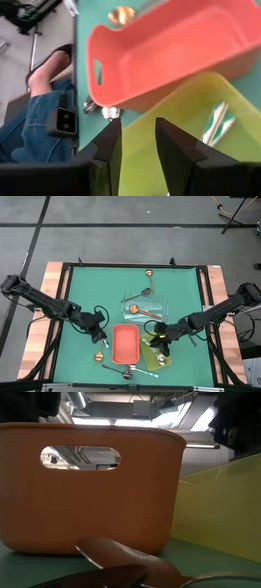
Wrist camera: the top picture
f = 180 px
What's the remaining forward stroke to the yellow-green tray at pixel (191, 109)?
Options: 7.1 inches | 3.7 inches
3.7 inches
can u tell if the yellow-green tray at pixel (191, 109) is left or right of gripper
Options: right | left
right
